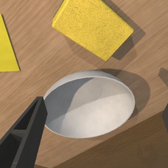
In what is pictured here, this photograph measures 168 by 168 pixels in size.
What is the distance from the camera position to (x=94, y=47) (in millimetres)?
251

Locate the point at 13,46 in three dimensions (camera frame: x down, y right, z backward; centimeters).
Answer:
(-6.5, -12.2, -28.0)

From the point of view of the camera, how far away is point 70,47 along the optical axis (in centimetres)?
28.9

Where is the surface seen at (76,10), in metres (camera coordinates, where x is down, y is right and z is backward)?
(-0.101, -0.009, -0.212)

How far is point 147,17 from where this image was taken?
263 mm

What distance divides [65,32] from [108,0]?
8.7cm

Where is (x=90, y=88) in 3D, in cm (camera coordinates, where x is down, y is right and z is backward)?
(1.1, 1.5, -35.8)

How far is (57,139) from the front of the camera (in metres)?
0.495

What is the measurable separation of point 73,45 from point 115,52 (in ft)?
0.278

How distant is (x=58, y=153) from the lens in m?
0.556

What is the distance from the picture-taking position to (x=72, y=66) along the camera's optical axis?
31.8 centimetres

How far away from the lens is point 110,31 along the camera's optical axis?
0.236m

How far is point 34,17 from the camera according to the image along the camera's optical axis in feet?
0.822

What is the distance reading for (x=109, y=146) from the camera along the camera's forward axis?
2341mm
